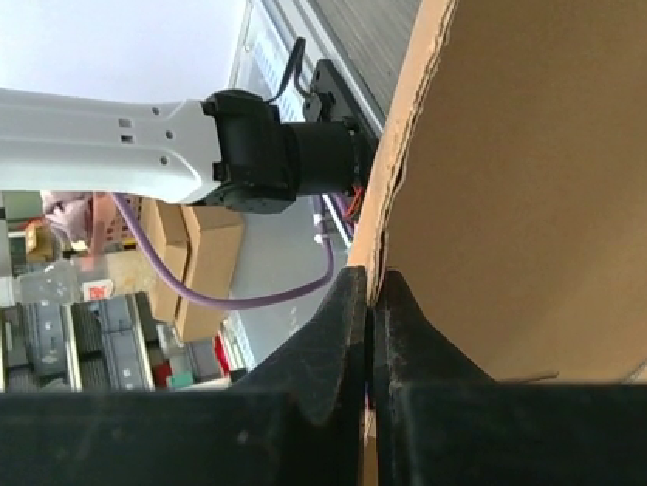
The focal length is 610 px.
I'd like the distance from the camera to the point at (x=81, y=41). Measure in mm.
I'd say 708 mm.
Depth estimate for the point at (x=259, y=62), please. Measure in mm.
Approximately 719 mm.
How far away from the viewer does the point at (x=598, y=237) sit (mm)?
Roughly 219 mm.
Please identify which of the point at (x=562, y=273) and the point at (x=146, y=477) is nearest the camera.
That would be the point at (x=146, y=477).
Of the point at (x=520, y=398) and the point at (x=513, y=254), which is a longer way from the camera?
My answer is the point at (x=513, y=254).
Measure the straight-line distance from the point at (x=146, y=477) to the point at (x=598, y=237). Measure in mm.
~218 mm
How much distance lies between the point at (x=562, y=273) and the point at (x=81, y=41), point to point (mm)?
655 mm
